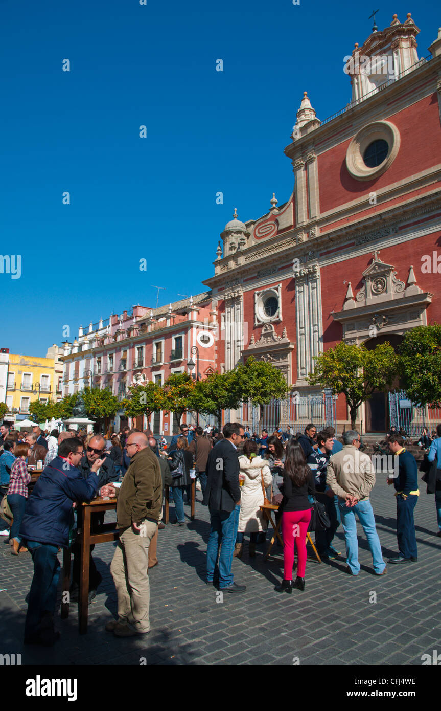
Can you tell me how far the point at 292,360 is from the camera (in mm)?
25797

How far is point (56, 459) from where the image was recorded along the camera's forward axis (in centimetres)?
411

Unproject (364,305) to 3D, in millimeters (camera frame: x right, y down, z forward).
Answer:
(7295, -2522, 21828)

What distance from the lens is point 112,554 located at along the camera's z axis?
627 cm

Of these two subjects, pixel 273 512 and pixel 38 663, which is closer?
pixel 38 663

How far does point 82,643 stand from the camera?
3.69 m

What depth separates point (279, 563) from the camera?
5898mm

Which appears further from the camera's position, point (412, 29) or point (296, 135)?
point (296, 135)

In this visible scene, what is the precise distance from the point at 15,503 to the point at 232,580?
3.48 m

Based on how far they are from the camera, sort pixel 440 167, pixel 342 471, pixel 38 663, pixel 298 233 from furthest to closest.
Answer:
pixel 298 233 → pixel 440 167 → pixel 342 471 → pixel 38 663

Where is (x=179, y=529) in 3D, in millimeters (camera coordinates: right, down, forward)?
(-753, 3165, 7844)

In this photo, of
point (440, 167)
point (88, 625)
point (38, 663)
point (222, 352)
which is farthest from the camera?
point (222, 352)

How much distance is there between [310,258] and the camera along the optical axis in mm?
25656

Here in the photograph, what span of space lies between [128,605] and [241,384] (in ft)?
65.7

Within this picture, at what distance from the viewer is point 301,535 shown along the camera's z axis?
4906 mm

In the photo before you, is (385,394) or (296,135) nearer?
(385,394)

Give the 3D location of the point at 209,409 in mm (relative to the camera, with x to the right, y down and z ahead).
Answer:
(-640, 3248, 25734)

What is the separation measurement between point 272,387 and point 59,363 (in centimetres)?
4096

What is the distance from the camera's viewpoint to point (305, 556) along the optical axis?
16.1ft

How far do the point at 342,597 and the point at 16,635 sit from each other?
3.24 metres

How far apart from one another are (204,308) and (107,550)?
2845cm

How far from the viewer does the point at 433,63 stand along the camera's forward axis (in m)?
20.4
